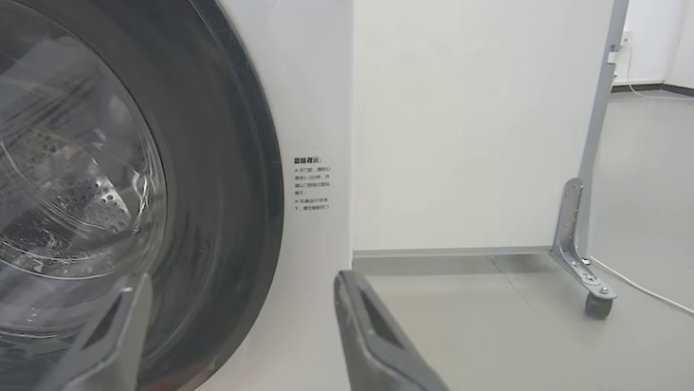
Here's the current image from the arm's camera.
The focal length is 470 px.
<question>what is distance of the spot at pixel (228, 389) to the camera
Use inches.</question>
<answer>Approximately 18 in.</answer>
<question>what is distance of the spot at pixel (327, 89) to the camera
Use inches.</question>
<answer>Approximately 15 in.</answer>
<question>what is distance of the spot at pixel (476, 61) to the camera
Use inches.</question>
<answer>Approximately 38 in.</answer>
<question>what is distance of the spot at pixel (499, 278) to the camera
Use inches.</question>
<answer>Approximately 46 in.</answer>
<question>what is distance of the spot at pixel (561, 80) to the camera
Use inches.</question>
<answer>Approximately 40 in.</answer>
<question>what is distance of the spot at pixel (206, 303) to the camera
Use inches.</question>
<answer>Approximately 15 in.</answer>
